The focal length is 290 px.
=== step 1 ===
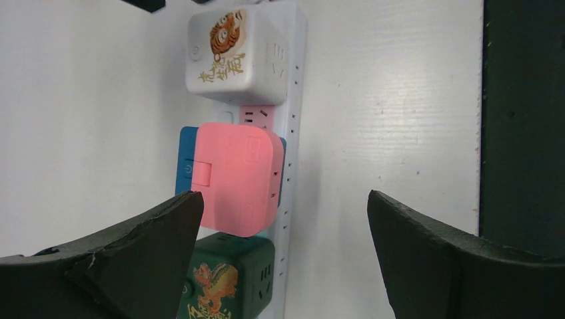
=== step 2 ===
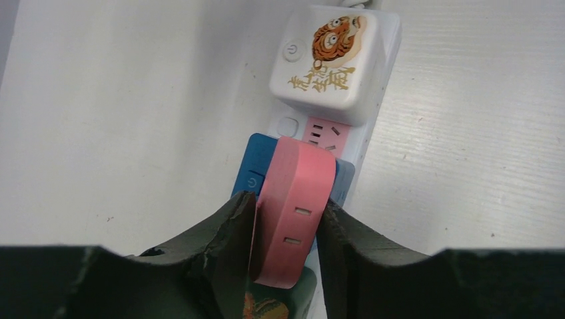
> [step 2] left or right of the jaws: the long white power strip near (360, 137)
right
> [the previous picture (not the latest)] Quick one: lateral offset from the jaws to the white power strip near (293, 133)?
7 mm to the right
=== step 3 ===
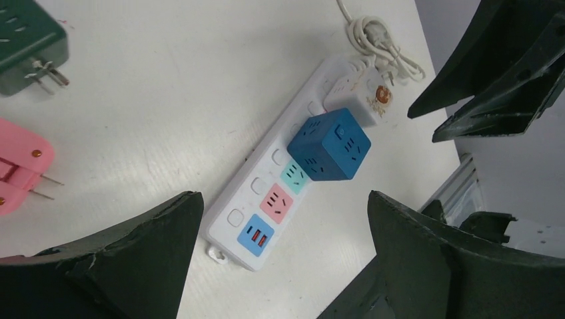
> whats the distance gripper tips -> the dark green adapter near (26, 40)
196 mm
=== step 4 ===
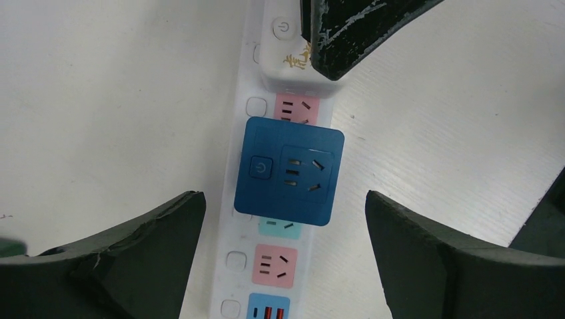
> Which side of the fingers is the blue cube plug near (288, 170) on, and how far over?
2 mm to the right
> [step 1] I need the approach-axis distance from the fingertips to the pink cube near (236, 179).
19 mm
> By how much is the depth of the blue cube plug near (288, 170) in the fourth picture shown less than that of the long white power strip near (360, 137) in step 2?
43 mm
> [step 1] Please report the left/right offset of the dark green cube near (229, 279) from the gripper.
36 mm to the left
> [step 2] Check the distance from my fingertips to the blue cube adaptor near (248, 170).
42 mm
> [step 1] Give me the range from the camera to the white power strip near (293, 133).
252 mm
